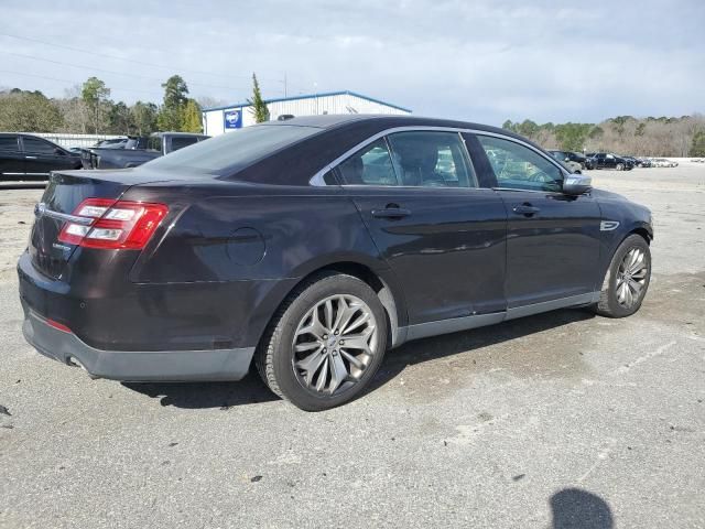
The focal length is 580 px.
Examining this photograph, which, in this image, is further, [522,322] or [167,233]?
[522,322]

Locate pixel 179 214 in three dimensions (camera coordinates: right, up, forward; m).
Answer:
(-0.80, 0.23, 2.68)

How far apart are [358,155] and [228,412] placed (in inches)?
64.1

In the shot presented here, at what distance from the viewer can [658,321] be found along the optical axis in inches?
204

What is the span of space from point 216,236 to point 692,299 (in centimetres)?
527

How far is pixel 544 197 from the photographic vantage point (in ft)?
14.1

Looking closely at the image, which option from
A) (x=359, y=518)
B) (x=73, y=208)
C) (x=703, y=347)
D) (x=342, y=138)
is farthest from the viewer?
(x=703, y=347)

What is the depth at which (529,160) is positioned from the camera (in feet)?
14.5

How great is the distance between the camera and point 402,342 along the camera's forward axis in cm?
361

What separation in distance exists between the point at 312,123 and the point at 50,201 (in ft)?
5.10

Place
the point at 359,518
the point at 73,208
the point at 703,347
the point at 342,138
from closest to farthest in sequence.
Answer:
the point at 359,518 < the point at 73,208 < the point at 342,138 < the point at 703,347

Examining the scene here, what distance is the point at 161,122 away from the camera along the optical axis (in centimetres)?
6800

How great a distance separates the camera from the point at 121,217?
2650mm

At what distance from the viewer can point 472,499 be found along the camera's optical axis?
8.14 feet

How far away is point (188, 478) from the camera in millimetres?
2582

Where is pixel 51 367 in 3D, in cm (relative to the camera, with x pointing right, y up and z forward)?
(-195, -67, 377)

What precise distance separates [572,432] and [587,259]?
76.5 inches

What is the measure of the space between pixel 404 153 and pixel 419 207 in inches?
15.4

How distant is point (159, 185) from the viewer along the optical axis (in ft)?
8.97

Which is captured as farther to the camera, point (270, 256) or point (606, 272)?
point (606, 272)

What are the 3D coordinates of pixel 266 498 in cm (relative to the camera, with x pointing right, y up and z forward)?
(-36, -98, 246)

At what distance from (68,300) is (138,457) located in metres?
0.80

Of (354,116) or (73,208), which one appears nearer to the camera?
(73,208)
